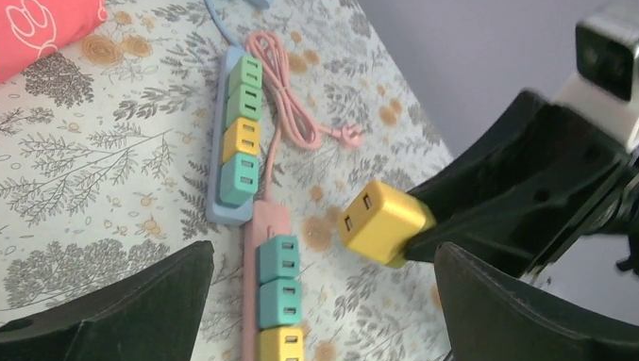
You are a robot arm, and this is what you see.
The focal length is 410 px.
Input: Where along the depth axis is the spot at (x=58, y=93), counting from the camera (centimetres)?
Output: 40 cm
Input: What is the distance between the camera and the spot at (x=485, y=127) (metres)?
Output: 0.76 m
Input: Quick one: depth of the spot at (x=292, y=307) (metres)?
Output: 0.36 m
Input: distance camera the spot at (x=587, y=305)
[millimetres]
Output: 746 mm
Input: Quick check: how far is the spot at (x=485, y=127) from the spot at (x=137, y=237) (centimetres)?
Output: 63 cm
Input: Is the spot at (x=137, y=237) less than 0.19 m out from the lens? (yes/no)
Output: no
